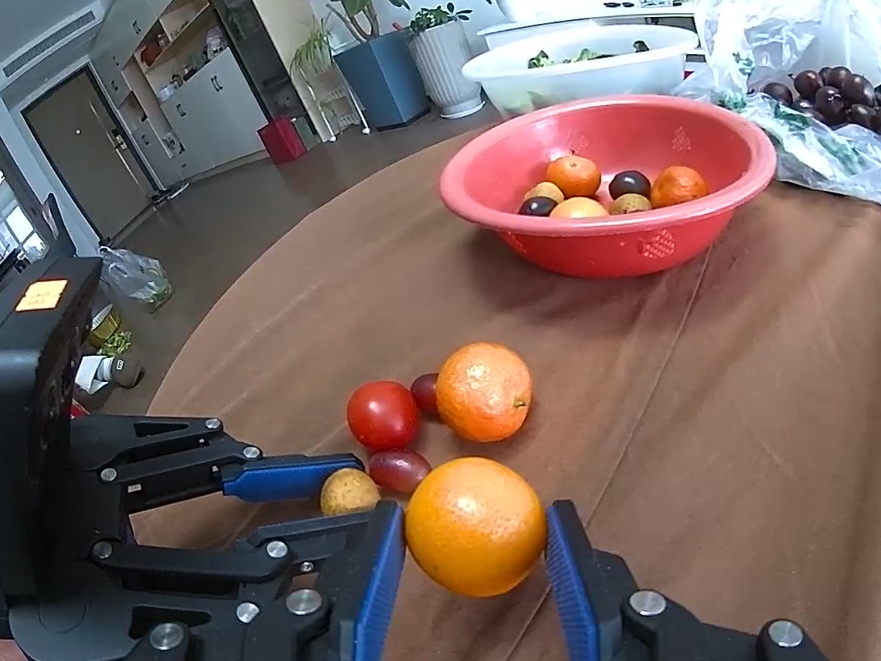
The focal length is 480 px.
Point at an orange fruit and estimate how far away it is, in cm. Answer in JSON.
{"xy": [473, 525], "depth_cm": 10.9}
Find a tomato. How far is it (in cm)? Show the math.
Pixel: (383, 417)
Edges: (346, 416), (418, 416)
Span in pixels = 418 - 346 = 72 px
Physical span ≈ 3.1 cm
Distance = focal length · physical span / span in pixels = 480 · 3.1 / 72 = 20.7 cm
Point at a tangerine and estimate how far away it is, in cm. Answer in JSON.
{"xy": [572, 172], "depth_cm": 28.1}
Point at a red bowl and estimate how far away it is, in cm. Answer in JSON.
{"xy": [645, 134], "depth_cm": 28.4}
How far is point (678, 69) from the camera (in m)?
0.302
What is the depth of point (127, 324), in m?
1.851
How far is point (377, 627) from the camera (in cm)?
8.1
